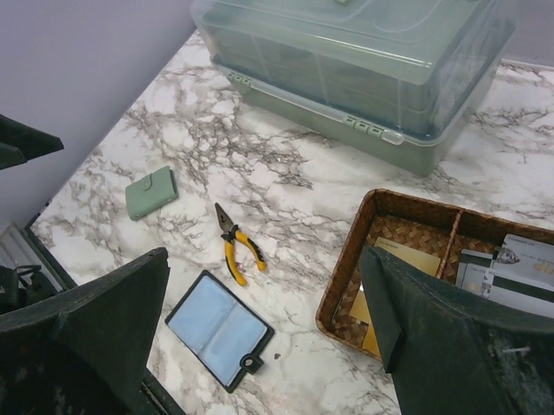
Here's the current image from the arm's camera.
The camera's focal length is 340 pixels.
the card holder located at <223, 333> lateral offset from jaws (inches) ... 3.0 left
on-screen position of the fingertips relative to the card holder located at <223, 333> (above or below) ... above
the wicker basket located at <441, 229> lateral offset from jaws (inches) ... 8.8 right
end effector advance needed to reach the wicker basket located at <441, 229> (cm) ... 18.9
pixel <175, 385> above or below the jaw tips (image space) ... below
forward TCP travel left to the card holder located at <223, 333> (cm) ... 10.2
